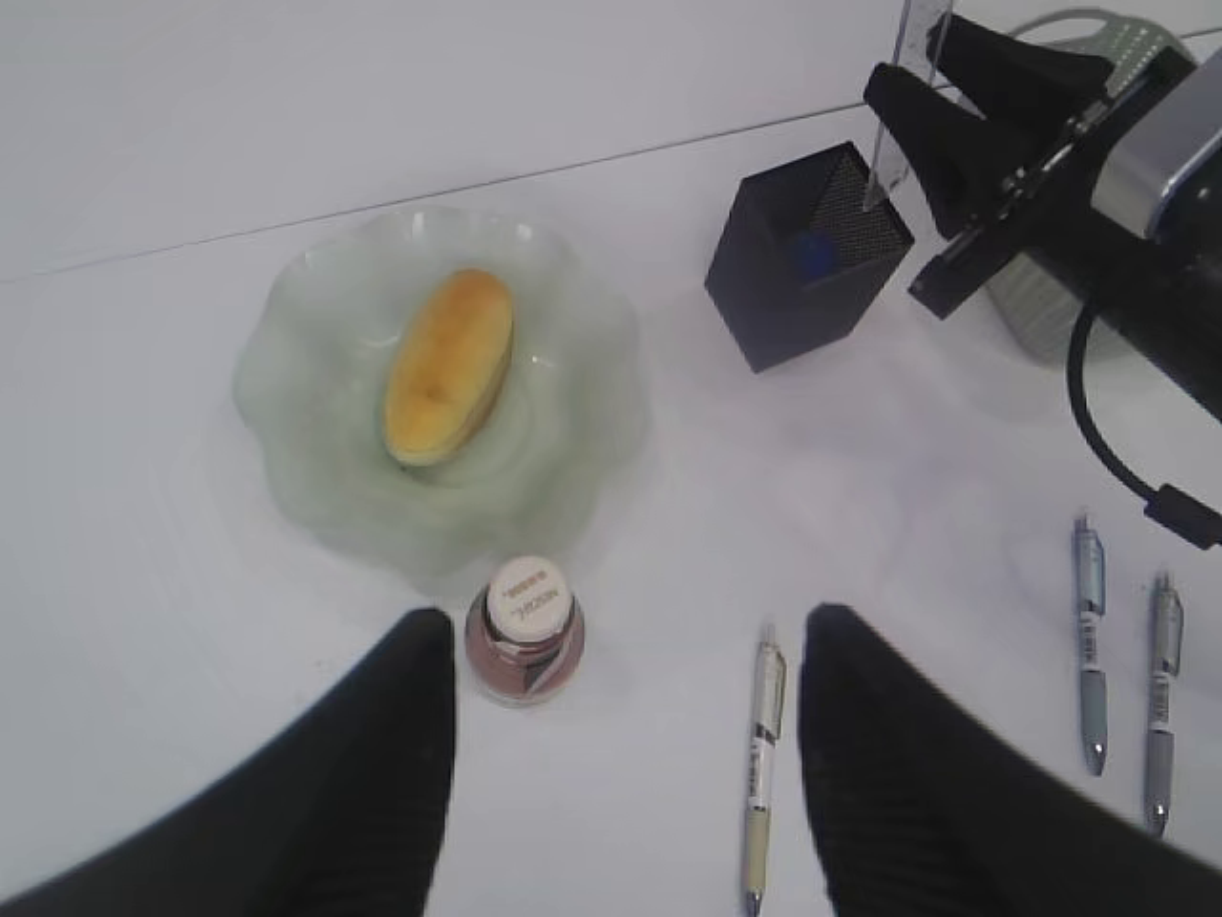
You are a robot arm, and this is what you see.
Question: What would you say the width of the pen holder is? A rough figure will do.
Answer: 122 mm

